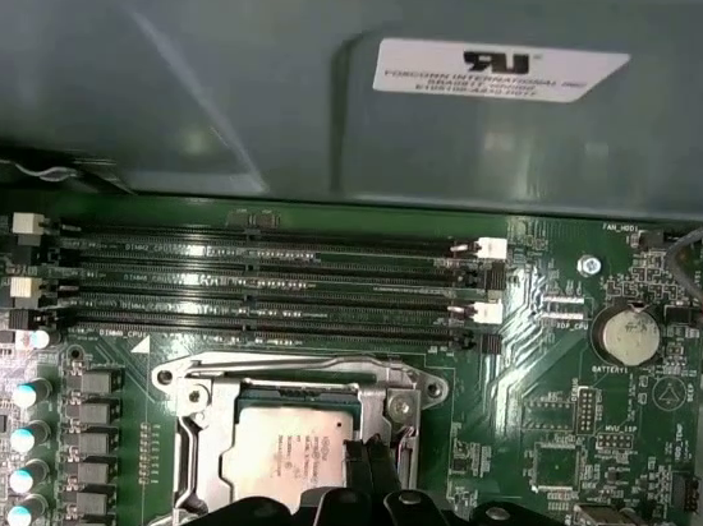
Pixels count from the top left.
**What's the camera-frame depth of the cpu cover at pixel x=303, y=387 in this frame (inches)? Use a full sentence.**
In this image, the depth of the cpu cover at pixel x=303, y=387 is roughly 6.8 inches.

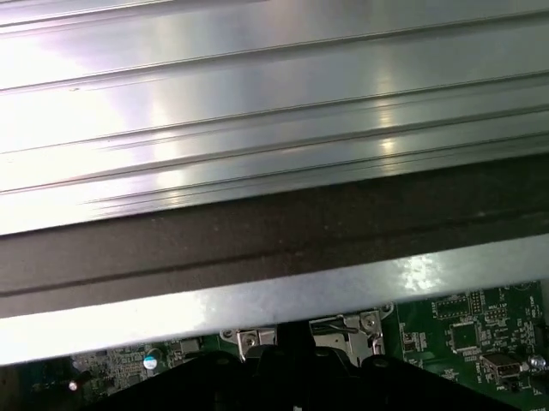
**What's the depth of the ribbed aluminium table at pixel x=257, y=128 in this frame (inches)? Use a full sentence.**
In this image, the depth of the ribbed aluminium table at pixel x=257, y=128 is roughly 8.8 inches.

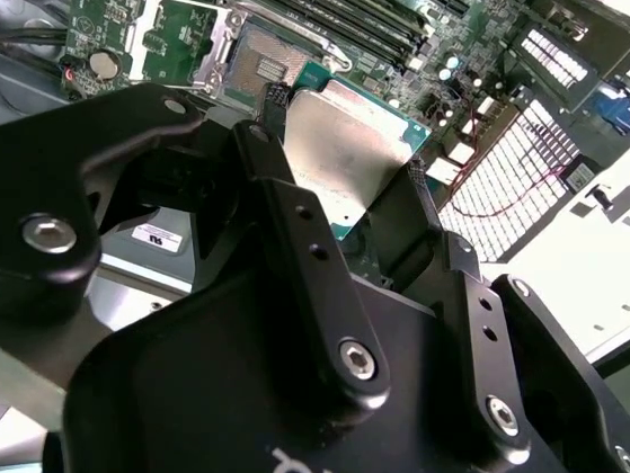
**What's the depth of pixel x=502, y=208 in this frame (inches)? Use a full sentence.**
In this image, the depth of pixel x=502, y=208 is roughly 11.0 inches.

